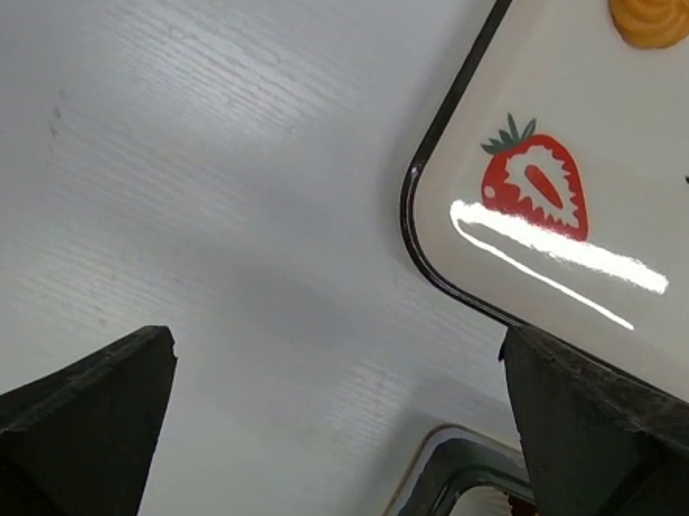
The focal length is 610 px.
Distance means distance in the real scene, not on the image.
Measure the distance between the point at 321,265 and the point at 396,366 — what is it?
0.200ft

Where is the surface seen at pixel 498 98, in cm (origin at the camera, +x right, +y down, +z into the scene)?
(6.8, -7.1, 26.8)

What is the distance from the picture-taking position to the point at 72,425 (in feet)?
0.329

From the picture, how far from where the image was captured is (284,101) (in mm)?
263

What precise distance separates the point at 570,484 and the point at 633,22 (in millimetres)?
227

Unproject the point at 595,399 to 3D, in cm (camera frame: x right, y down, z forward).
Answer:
(4.0, 2.2, 9.4)

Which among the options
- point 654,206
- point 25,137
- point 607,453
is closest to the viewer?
point 607,453

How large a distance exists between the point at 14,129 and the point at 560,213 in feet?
0.793

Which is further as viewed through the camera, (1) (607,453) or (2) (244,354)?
(2) (244,354)

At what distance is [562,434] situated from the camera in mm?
109

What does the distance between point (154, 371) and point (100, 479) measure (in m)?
0.033

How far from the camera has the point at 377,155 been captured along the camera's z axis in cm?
27.0

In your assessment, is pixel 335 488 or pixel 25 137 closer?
pixel 25 137

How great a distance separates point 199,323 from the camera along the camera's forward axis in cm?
27.8

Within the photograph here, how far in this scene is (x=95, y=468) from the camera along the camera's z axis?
10.8 cm

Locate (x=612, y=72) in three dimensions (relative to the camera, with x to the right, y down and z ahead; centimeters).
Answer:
(12.0, -8.3, 26.9)

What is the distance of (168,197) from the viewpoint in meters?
0.267

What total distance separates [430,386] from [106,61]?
0.205m

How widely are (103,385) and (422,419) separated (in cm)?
20.9

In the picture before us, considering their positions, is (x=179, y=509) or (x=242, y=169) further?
(x=179, y=509)

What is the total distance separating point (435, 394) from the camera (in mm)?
294

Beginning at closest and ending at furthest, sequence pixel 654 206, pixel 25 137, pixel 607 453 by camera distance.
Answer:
pixel 607 453
pixel 25 137
pixel 654 206

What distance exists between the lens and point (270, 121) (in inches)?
10.41
